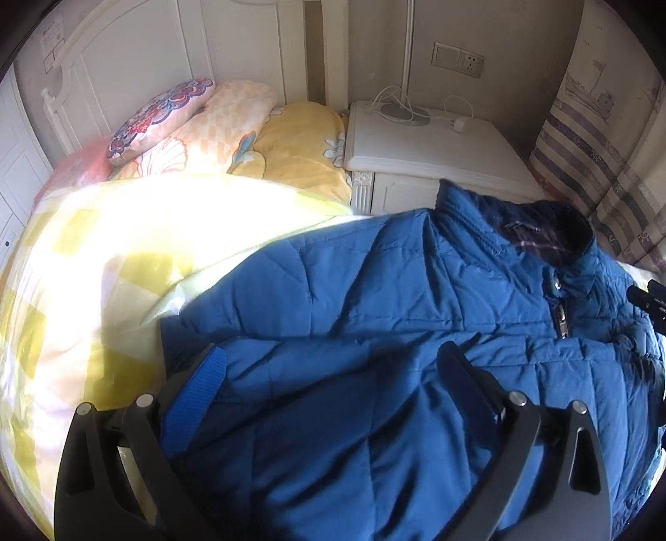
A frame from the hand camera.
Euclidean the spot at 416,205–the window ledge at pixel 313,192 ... Not visible
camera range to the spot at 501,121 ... 66.3 cm
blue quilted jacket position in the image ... 374,316
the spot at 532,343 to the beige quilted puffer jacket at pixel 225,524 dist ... Not found
